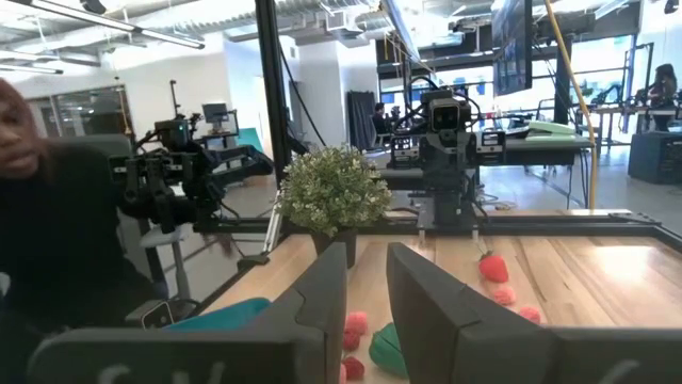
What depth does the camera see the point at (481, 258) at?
Around 55.6 cm.
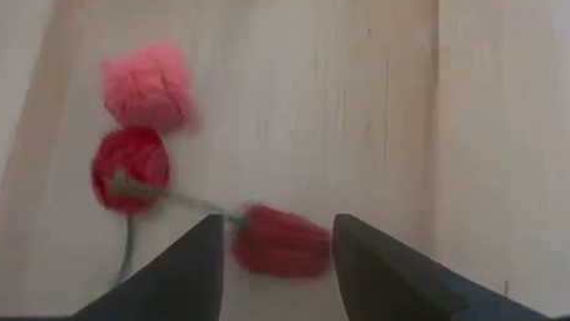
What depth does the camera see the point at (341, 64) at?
Around 14.3 cm.
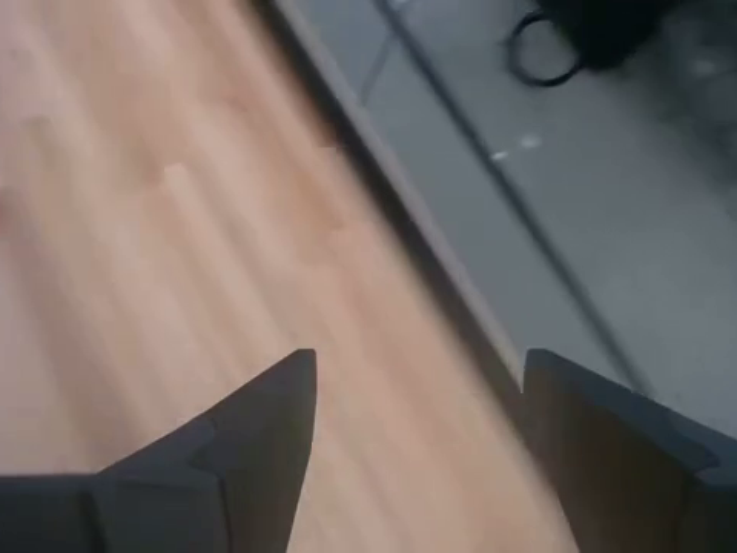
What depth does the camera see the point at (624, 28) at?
Around 196.8 cm.
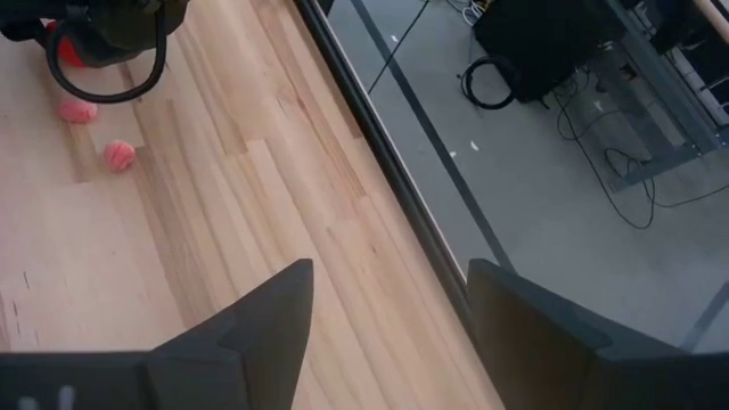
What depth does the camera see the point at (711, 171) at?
Around 297.1 cm.
